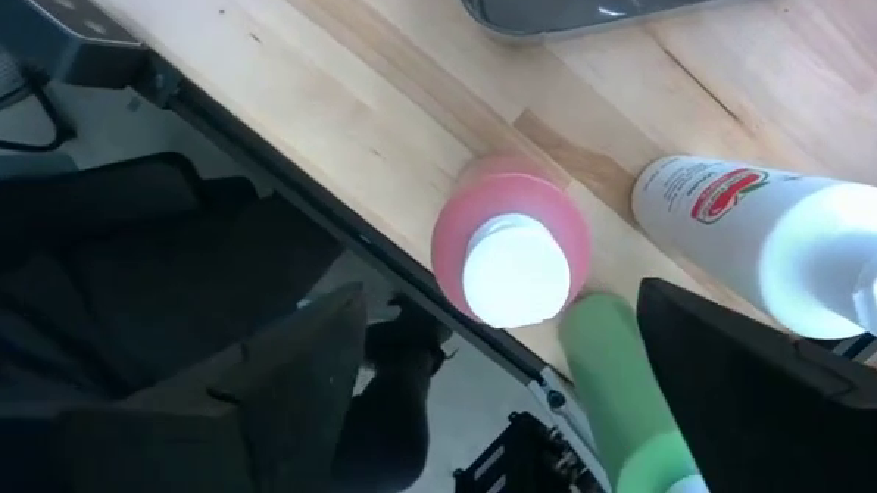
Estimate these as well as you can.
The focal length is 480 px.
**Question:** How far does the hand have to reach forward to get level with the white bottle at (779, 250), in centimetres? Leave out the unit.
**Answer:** 3.5

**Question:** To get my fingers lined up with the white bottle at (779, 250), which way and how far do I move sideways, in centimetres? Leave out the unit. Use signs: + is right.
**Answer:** 8.2

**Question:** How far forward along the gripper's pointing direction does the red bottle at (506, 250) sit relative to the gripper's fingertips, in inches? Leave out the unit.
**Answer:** 0.5

